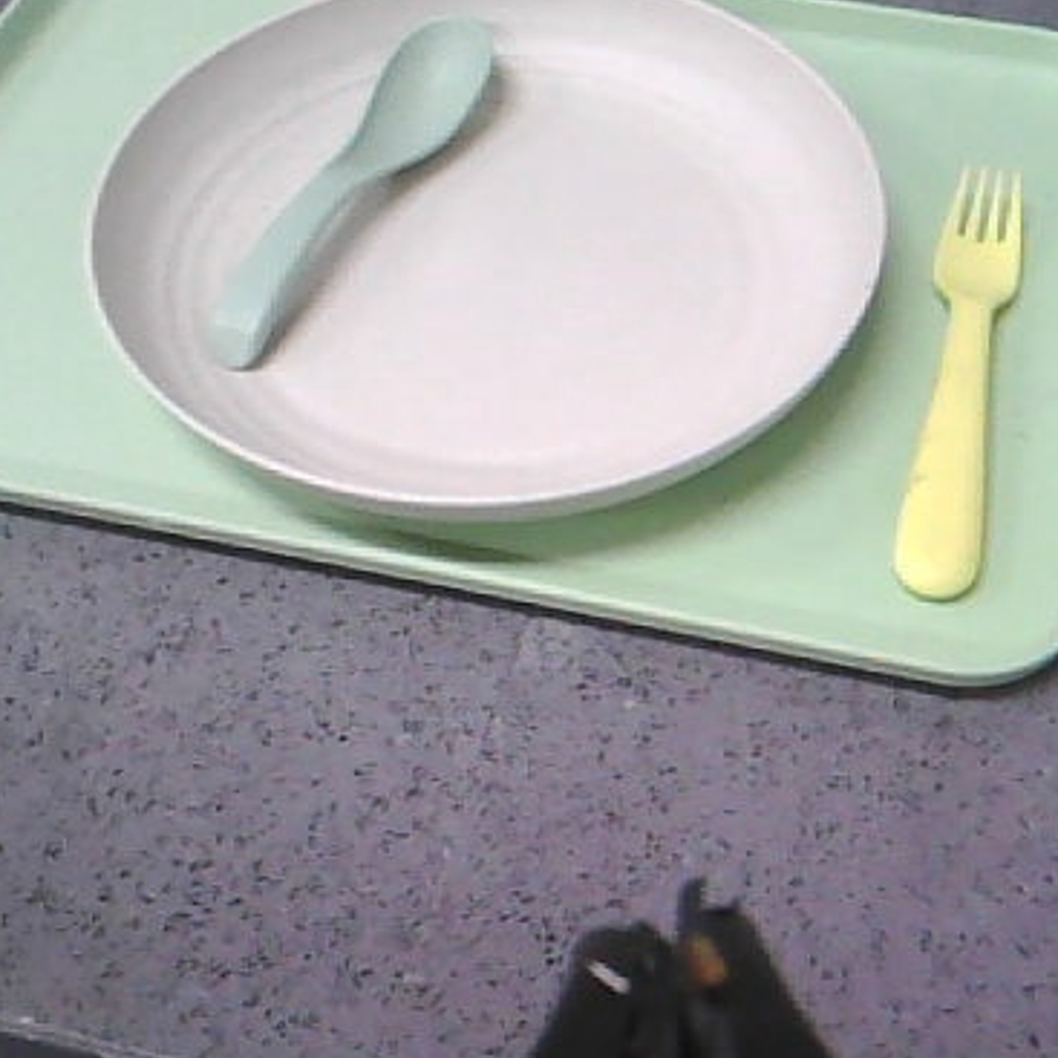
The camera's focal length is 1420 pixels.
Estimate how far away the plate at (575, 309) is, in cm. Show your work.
Real size ≈ 21.7 cm
Edge pixels: (90, 252), (880, 252)
Size in pixels = 880 - 90 = 790 px
Depth = focal length · real size / size in pixels = 1420 · 21.7 / 790 = 39.0 cm
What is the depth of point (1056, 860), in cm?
32.8
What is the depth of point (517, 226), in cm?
43.2
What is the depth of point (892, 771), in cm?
34.0
